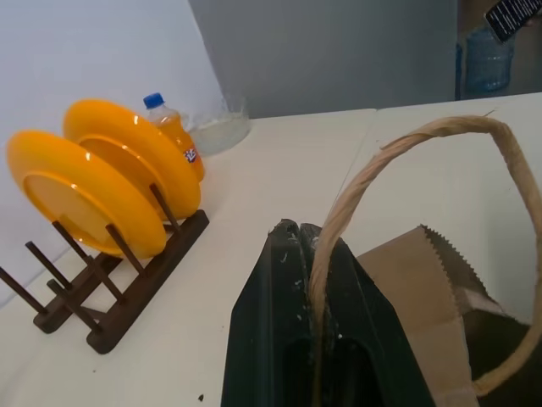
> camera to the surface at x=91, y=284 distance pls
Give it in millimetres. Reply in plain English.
The range from the camera to the surface at x=91, y=284 is 410 millimetres.
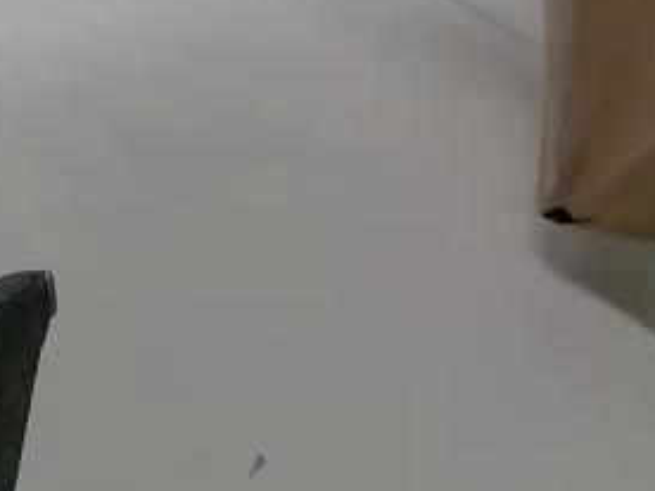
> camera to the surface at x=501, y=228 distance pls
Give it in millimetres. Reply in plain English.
The range from the camera to the surface at x=501, y=228 is 314 millimetres.
